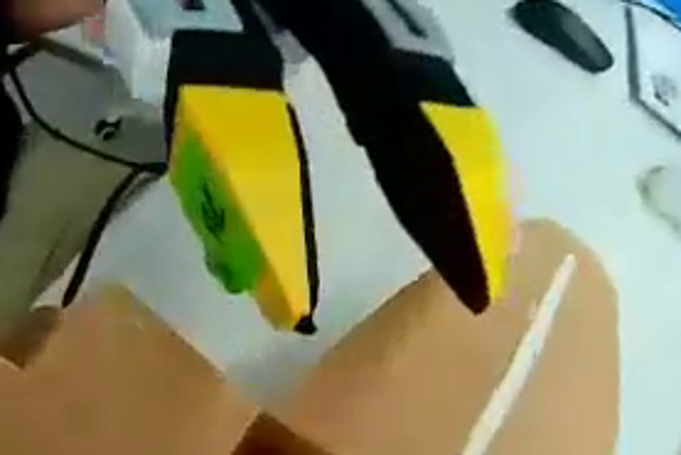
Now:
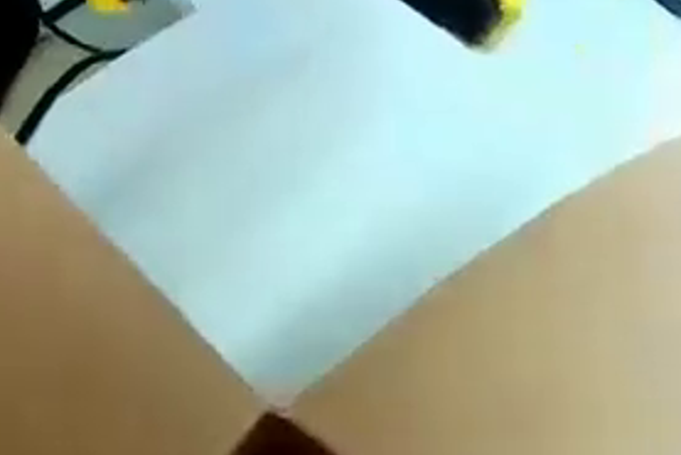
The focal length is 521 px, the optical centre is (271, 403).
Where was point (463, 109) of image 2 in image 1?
hidden
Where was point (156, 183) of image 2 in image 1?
[205, 305]
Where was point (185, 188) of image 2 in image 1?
[228, 309]
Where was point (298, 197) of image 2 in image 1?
hidden
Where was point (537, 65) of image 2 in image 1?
hidden
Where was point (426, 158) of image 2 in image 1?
[396, 268]
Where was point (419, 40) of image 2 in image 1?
hidden
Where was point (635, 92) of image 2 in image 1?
[555, 169]
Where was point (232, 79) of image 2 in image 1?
hidden
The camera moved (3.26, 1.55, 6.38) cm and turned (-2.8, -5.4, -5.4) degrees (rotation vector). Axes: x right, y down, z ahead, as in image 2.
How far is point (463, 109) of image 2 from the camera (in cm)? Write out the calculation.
Match in image 1: hidden, so can't triangulate
Estimated depth: about 16.1 cm
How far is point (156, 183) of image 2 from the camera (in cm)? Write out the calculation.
Match in image 1: (205, 305)
Lens distortion: too large to triangulate
Estimated depth: about 14.8 cm
